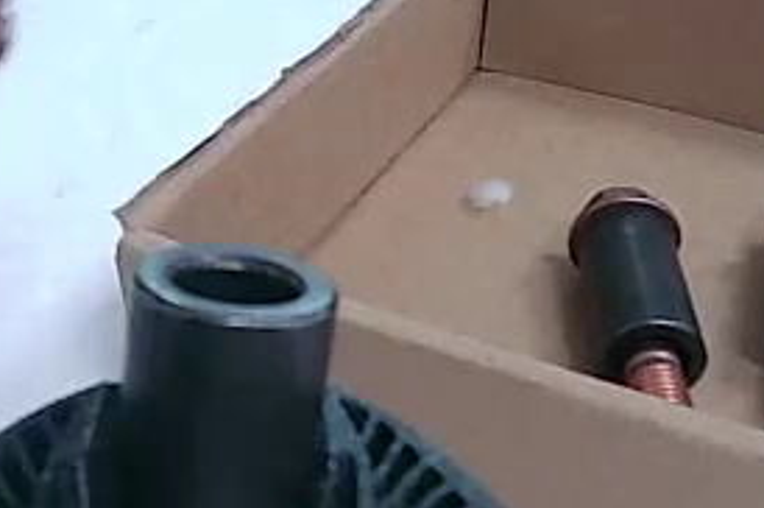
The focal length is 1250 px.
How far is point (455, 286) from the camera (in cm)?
24.9
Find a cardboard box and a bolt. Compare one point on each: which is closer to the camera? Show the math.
Cardboard box: at (567, 60), depth: about 30.0 cm
Bolt: at (623, 235), depth: about 22.9 cm
Depths: 22.9 < 30.0
Closer: bolt
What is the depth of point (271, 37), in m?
0.36
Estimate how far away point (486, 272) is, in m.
0.25
